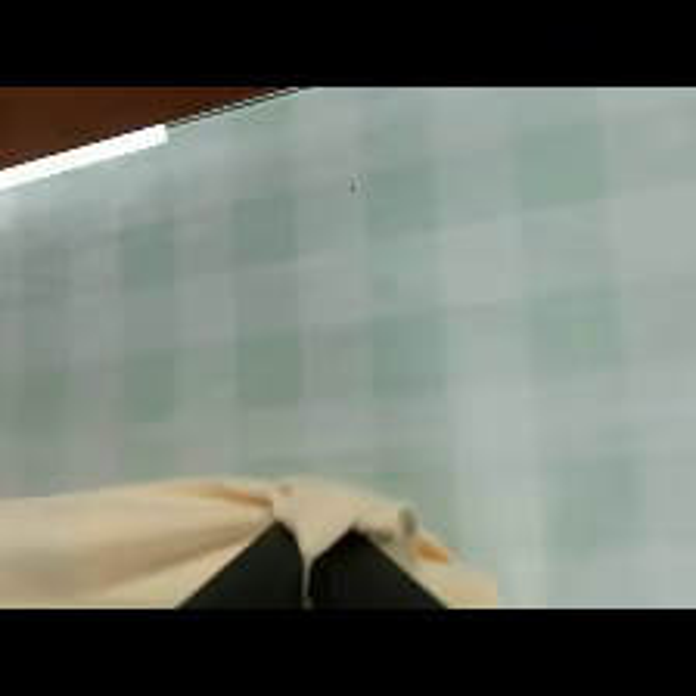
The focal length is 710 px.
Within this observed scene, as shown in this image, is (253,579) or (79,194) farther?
(79,194)

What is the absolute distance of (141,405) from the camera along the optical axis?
42.0 centimetres

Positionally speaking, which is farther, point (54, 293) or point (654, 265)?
point (54, 293)

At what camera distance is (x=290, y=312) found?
1.284 feet

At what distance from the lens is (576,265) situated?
1.114 feet

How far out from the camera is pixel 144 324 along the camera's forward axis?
42.5 cm

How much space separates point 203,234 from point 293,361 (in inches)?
3.89

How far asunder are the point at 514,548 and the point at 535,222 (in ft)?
0.519

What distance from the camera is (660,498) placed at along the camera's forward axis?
0.313 meters

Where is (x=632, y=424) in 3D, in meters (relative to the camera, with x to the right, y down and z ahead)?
(0.149, 0.017, 0.321)

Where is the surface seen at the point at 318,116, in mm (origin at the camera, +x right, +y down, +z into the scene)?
(9, -151, 398)

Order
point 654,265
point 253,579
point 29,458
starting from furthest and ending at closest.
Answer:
1. point 29,458
2. point 654,265
3. point 253,579

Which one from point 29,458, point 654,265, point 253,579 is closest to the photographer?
point 253,579

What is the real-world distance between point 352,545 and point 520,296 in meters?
0.221

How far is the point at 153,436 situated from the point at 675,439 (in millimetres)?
271

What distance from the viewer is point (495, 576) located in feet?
1.108

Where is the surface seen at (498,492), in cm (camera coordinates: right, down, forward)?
(9.4, 5.1, 34.1)

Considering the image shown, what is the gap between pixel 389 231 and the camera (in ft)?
1.235

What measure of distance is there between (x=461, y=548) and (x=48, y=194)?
13.41 inches

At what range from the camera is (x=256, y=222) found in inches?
16.04

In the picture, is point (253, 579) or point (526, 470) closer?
point (253, 579)

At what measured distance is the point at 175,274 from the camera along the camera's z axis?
16.64 inches

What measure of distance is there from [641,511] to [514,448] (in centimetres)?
6.0
